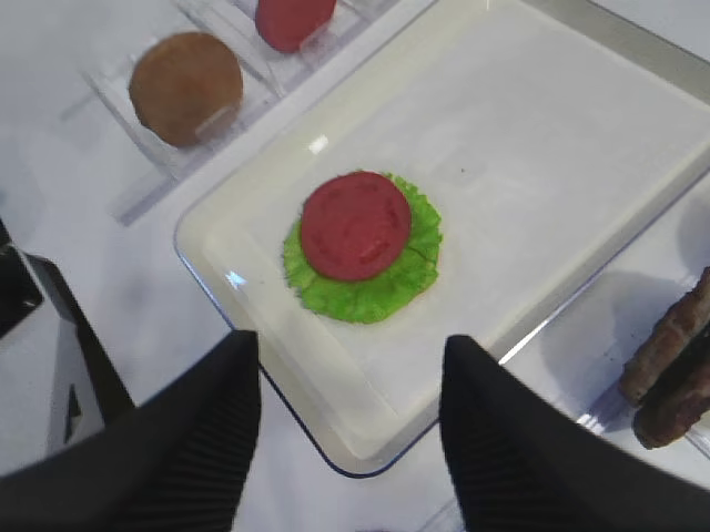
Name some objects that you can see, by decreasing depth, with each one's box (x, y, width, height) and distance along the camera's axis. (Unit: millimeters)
clear plastic container: [84, 0, 312, 224], 507 mm
red tomato slice: [256, 0, 80, 53], 467 mm
brown bun: [129, 32, 114, 115], 436 mm
white tray: [176, 0, 534, 475], 402 mm
red tomato slice: [301, 172, 111, 110], 384 mm
green lettuce leaf: [283, 173, 160, 151], 366 mm

